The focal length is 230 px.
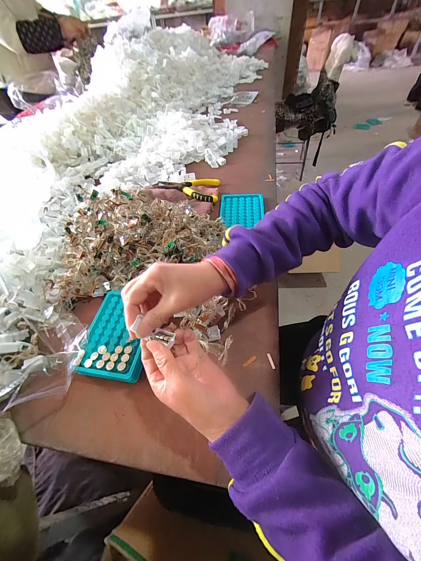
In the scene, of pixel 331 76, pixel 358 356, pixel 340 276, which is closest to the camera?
pixel 358 356

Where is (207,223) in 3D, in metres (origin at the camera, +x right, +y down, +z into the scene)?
(-0.006, -0.118, 0.481)

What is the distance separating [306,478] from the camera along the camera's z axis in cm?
20.5

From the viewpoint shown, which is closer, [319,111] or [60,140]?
[60,140]

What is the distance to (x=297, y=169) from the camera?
1.90 m

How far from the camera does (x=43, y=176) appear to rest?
1.973ft

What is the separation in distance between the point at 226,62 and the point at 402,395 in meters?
1.60

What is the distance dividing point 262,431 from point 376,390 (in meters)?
0.11

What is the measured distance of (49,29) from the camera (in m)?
1.07

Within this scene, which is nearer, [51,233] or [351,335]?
[351,335]

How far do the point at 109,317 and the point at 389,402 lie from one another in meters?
0.36

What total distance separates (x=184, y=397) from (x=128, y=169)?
0.65 m

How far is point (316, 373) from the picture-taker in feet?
1.05

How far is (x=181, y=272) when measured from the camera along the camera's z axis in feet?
0.84

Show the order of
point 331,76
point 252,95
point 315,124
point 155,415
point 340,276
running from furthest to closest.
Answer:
point 315,124 > point 331,76 > point 340,276 > point 252,95 > point 155,415

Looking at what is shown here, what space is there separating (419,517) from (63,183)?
82.6cm

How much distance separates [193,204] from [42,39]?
1328mm

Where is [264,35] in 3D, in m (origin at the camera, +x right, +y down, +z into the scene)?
(0.343, -1.555, 1.480)

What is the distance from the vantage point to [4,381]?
12.67 inches

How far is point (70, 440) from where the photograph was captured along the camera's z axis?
0.29 meters

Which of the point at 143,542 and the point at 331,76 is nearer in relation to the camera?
the point at 143,542

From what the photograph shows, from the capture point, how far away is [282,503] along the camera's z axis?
0.660 feet

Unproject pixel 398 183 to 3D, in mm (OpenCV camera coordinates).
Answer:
(182, -93, 225)
